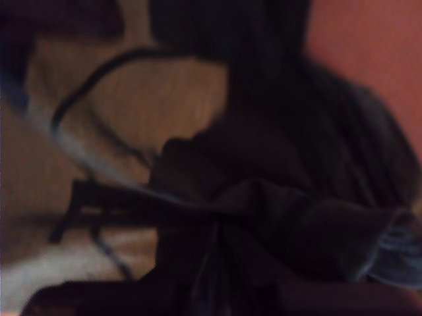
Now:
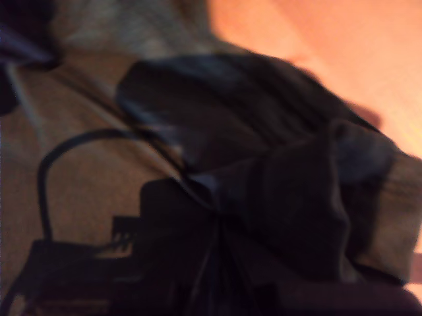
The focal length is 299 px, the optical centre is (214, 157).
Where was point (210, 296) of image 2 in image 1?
on the gripper
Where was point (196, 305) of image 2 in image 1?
on the gripper
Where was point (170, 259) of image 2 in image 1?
on the gripper
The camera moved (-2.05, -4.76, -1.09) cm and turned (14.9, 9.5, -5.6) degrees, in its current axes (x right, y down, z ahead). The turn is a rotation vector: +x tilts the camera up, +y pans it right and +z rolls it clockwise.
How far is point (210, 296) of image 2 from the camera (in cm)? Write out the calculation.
Match in image 1: it moves with the camera, so can't triangulate
Depth by eye ≈ 10.4 cm
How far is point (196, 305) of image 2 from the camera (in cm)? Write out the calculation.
Match in image 1: it moves with the camera, so can't triangulate
Depth by eye ≈ 7.8 cm
